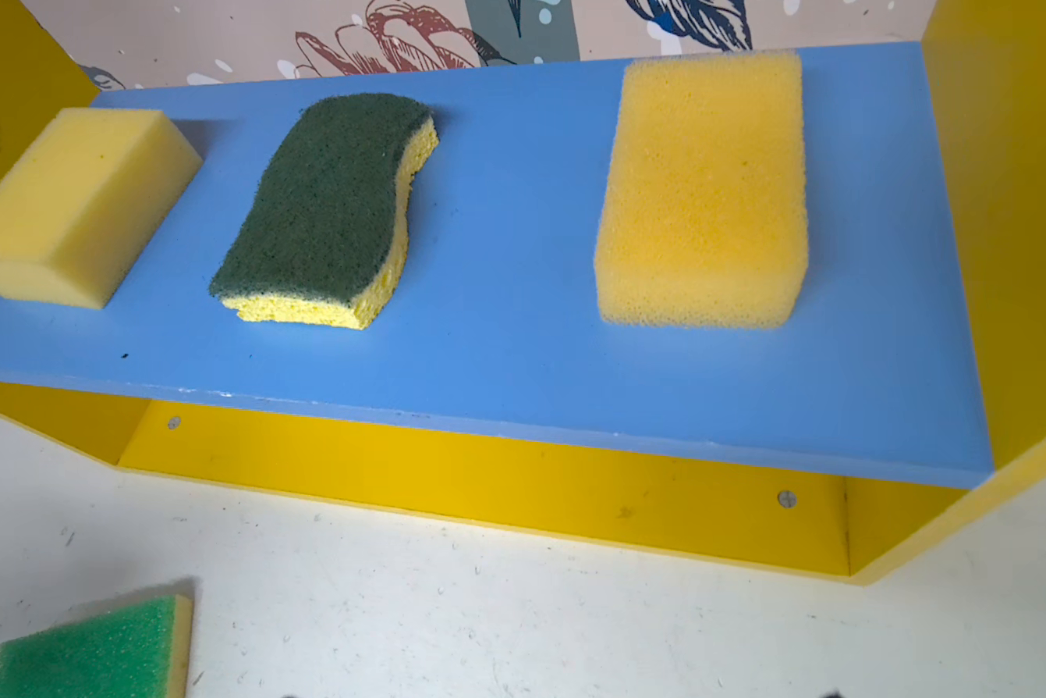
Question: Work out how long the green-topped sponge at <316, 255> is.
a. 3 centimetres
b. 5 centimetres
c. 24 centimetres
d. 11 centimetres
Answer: d

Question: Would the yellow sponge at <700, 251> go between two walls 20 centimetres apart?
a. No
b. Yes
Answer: b

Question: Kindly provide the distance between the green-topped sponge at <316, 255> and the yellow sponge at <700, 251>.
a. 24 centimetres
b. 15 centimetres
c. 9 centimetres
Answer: b

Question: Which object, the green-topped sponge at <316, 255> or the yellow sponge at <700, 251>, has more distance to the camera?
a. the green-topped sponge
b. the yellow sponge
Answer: a

